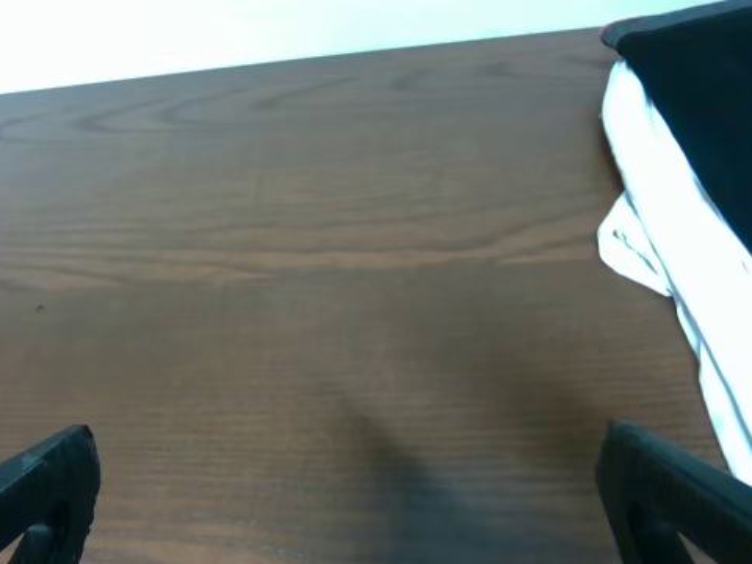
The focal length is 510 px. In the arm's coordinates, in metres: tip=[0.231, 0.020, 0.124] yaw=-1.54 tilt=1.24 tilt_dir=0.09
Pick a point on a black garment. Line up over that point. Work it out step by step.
Black garment: at (740, 65)
Going straight down, the gripper lands: below the picture
Gap right in the picture ≈ 0.269 m
Gap up in the picture ≈ 0.324 m
Picture right, in the arm's axes = (cos(yaw), sin(yaw)) = (cos(-1.54), sin(-1.54)) = (0.031, -1.000)
Picture up, in the arm's axes = (-sin(yaw), cos(yaw)) = (1.000, 0.031)
Move = gap right * picture right + gap up * picture up = 0.269 * (0.031, -1.000) + 0.324 * (1.000, 0.031) = (0.332, -0.259) m
Target = tip + move = (0.231, 0.020) + (0.332, -0.259) = (0.563, -0.239) m
Distance to move = sqrt(0.332^2 + (-0.259)^2) = 0.421 m
Lined up to begin with (within 0.02 m)? 0.421 >= 0.02, so no
